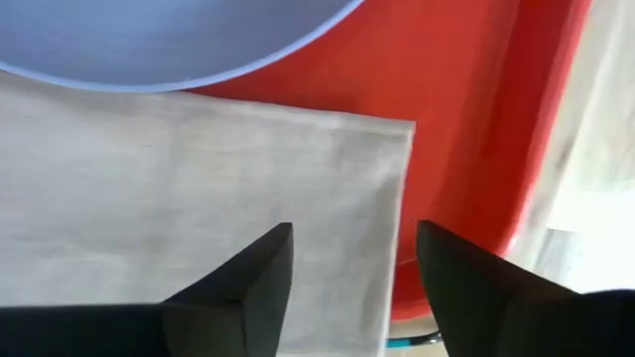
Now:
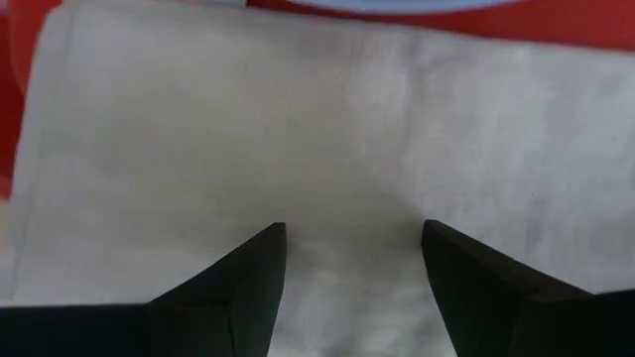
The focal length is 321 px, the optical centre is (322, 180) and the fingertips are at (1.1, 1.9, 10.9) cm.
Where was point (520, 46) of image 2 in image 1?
[244, 103]
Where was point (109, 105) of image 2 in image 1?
out of view
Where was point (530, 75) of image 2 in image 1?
[253, 123]
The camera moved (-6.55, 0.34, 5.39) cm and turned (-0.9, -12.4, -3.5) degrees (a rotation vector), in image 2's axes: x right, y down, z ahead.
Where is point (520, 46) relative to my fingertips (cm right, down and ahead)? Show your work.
In image 1: (244, 103)
Lens distortion: small
Without the rotation = (244, 103) rotated by (0.9, 12.4, 3.5) degrees = (320, 97)
Shift in x = 320 - 520 = -200 px
Pixels from centre = 320 - 322 = -2 px
Depth = (focal length * move right - pixels from centre * move ahead) / shift = (321 * (-6.55) - (-2) * 5.39) / (-200) = (-2102.55 - (-10.78)) / (-200) = -2091.77 / (-200) = 10.5 cm
Right of the camera = (x - centre x) * depth / focal length = (520 - 322) * 10.5 / 321 = 6.5 cm
Down from the camera = (y - centre y) * depth / focal length = (46 - 180) * 10.5 / 321 = -4.4 cm
Offset = (right, down, depth) - fingertips = (6.5, -4.4, 10.5) - (1.1, 1.9, 10.9) = (5.4, -6.3, -0.4) cm
Between the fingers? no
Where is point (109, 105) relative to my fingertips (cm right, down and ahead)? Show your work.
In image 1: out of view, so can't triangulate
Depth by eye: about 11.1 cm
Right of the camera = (x - centre x) * depth / focal length = (109 - 322) * 11.1 / 321 = -7.4 cm
Down from the camera = (y - centre y) * depth / focal length = (105 - 180) * 11.1 / 321 = -2.6 cm
Offset = (right, down, depth) - fingertips = (-7.4, -2.6, 11.1) - (1.1, 1.9, 10.9) = (-8.5, -4.5, 0.2) cm
Between the fingers? no
